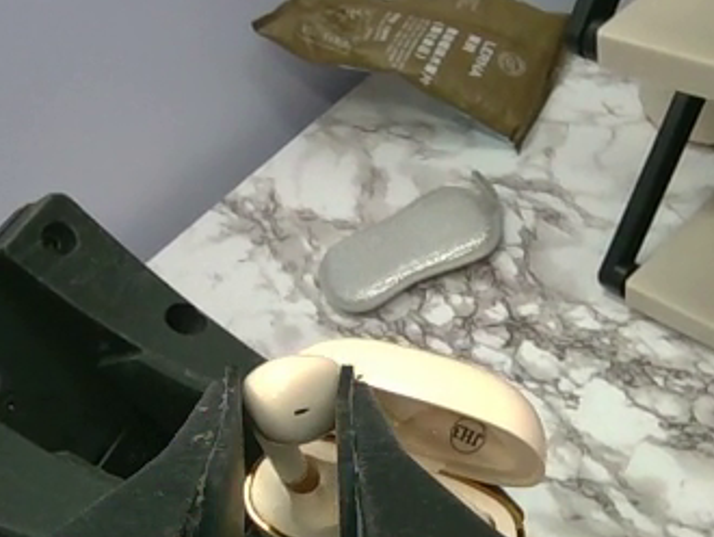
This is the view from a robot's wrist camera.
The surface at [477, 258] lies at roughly 68.7 centimeters from the camera.
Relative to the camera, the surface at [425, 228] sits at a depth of 71.0 centimeters.
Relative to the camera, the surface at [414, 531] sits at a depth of 8.4 centimeters.
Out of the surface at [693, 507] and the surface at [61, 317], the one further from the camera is the surface at [693, 507].
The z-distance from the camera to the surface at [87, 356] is 19.2 centimeters.
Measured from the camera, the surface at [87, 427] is 19.0 centimeters away.
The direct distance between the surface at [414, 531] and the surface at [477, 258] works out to 61.1 centimeters.
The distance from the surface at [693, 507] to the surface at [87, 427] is 42.5 centimeters.
